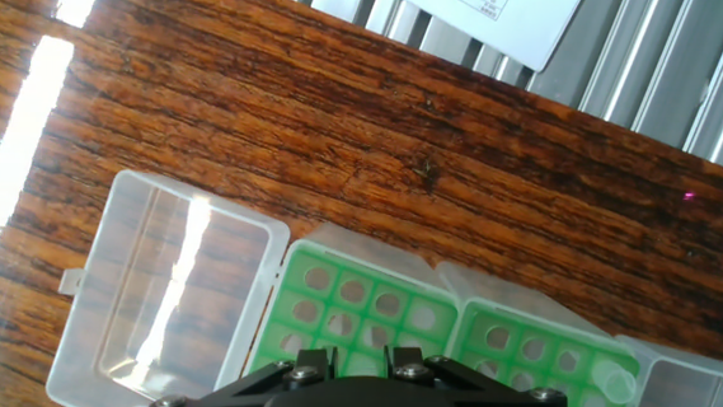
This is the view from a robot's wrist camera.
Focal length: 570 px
1. Looking at this photo, what's the depth of the spot at pixel (572, 221)? Report lengths in centimeters. Roughly is fine. Number only.
40
2. For the log: distance between the spot at pixel (572, 221) and the spot at pixel (606, 377)? Report lengths in centimeters. Roughly is fine. Number only.
15
3. In terms of depth, which comes first from the camera: the spot at pixel (341, 310) or the spot at pixel (618, 148)?
spot at pixel (341, 310)
4. How far does the camera sit from the spot at pixel (606, 377)? Report lengths in centimeters. Roughly is fine. Number only.
27
5. how far away is the spot at pixel (319, 224) from the camera in this shot
Report lengths in centimeters. Roughly is fine. Number only.
40
6. Give me the direct distance from the spot at pixel (126, 93) to the spot at pixel (319, 224). Report lengths in centimeters. Roughly is fine. Number only.
16
7. Distance of the spot at pixel (126, 93) from camera < 80cm? Return a boolean.
True
8. What's the camera's distance to the spot at pixel (511, 322)? Report lengths in centimeters. Roughly is fine. Number only.
27
